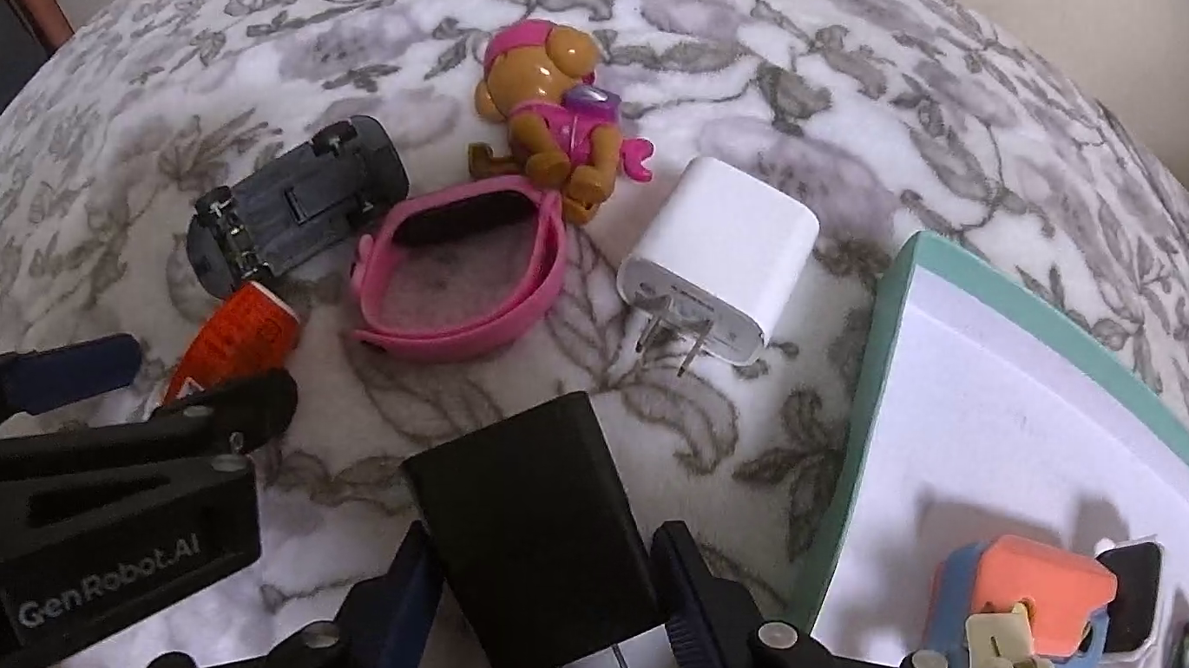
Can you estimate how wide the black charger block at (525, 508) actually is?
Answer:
4 centimetres
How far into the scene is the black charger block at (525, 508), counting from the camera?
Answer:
10 centimetres
